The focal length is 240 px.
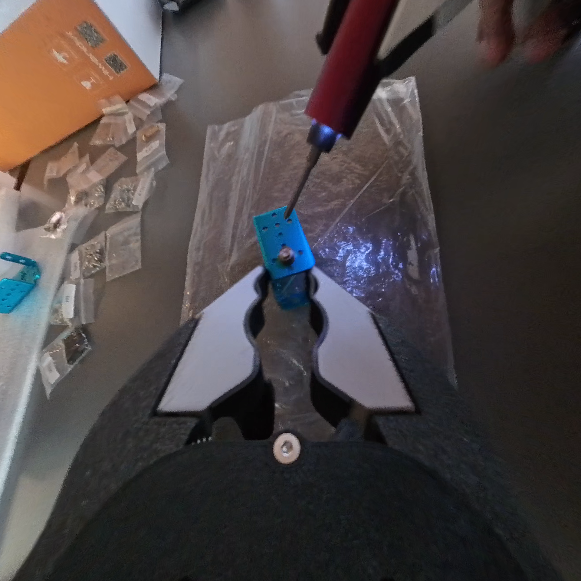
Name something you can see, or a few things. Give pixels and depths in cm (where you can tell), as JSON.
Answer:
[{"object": "screwdriver", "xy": [346, 63], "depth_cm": 7.5}, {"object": "blue perforated metal bracket", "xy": [283, 242], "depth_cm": 13.3}, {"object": "orange box", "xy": [56, 72], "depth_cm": 25.0}, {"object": "clear plastic bag", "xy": [361, 220]}]

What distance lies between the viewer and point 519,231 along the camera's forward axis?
0.418ft

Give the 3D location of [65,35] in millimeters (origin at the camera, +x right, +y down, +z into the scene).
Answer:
(-208, -236, 225)

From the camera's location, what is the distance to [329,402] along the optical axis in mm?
72

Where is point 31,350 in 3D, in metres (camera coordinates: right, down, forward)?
(-0.243, 0.056, 0.229)

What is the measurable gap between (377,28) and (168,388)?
11.9 cm

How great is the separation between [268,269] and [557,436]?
0.483 ft

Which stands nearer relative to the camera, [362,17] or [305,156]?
[362,17]

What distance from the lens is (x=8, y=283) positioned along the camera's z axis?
0.762ft

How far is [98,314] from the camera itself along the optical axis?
21.5cm

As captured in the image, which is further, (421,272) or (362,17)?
(421,272)

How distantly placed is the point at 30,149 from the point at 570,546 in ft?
1.909

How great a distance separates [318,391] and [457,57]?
0.759ft

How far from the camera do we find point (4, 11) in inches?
12.12

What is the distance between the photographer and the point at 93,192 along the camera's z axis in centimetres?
26.2

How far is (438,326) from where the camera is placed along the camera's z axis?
128mm

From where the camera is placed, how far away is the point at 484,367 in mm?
118
